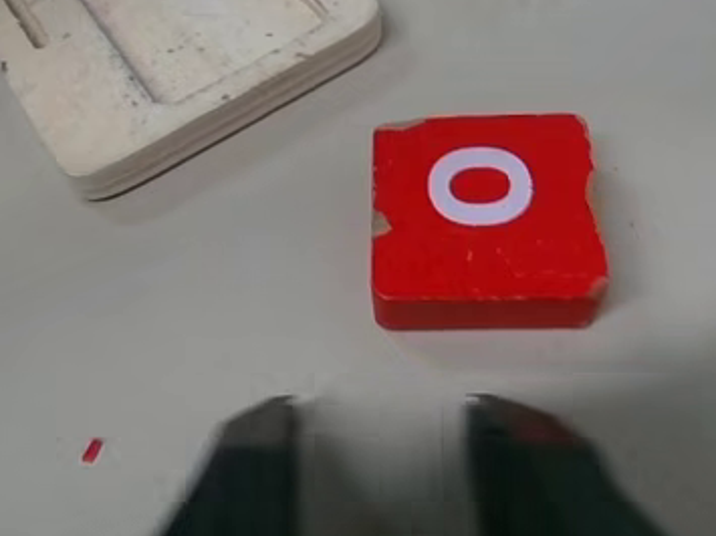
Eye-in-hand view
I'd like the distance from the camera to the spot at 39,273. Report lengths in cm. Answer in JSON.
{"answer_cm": 11.9}
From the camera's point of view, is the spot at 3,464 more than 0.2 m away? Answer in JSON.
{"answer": false}
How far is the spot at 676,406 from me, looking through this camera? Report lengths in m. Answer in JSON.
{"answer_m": 0.099}
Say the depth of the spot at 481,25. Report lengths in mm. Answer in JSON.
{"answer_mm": 136}
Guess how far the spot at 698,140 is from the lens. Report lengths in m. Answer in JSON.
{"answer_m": 0.119}
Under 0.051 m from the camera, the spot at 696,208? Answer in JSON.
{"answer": false}
